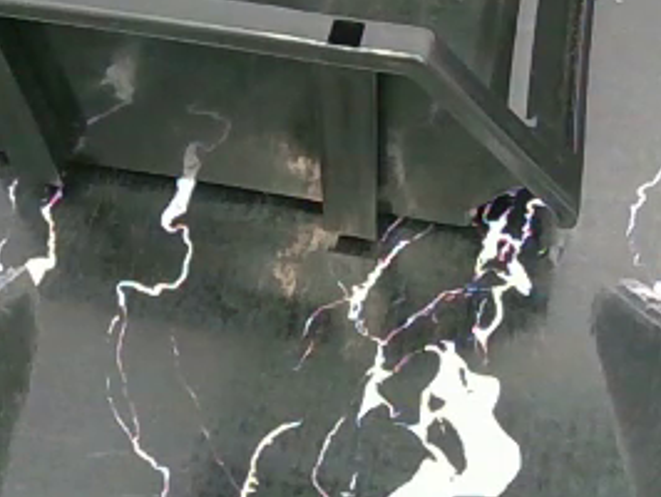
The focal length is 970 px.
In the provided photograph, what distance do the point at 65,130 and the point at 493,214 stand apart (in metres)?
0.12

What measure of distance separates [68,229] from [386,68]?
0.381 feet

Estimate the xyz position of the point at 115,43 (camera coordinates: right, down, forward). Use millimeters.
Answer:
(-49, -47, 221)

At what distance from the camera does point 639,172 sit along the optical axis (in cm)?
27.1

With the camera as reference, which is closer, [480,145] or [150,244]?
[480,145]

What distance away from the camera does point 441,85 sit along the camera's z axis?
200 mm

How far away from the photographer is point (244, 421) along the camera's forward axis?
24.1 cm

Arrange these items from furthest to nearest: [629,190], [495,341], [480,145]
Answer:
[629,190], [495,341], [480,145]

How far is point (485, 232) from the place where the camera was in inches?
10.39

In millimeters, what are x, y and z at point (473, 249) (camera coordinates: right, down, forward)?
(38, 0, 261)

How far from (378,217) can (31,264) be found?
0.316 ft

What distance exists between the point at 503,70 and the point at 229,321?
101 mm

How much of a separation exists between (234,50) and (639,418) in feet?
0.39

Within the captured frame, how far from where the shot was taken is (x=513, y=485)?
229 millimetres

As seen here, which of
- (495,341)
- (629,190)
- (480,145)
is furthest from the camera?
(629,190)

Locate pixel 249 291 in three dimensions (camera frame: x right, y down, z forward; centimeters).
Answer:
(-2.1, 1.1, 25.9)

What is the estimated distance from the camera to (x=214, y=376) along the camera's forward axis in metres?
0.25

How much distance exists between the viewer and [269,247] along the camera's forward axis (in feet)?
0.87

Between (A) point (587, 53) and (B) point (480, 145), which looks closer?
(B) point (480, 145)

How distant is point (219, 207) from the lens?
27.2 cm

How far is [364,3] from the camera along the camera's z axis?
30.7 centimetres

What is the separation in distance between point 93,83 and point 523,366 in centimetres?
12.8

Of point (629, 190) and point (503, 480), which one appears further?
point (629, 190)
